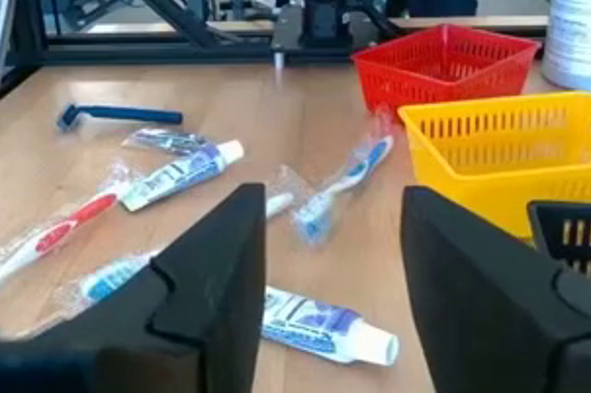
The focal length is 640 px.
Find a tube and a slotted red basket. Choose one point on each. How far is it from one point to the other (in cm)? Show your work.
Tube: pixel (208, 161), depth ≈ 49.2 cm
Slotted red basket: pixel (447, 63), depth ≈ 67.0 cm
Gap across the image ≈ 24.8 cm
Depth gap = 67.0 − 49.2 = 17.8 cm
Straight-line distance = √(gap across the image² + depth gap²) = √(24.8² + 17.8²) = 30.5 cm
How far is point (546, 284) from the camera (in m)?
0.070
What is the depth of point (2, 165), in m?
0.534
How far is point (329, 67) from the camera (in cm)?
73.9
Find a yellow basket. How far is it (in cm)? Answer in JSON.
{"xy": [507, 151], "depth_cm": 47.0}
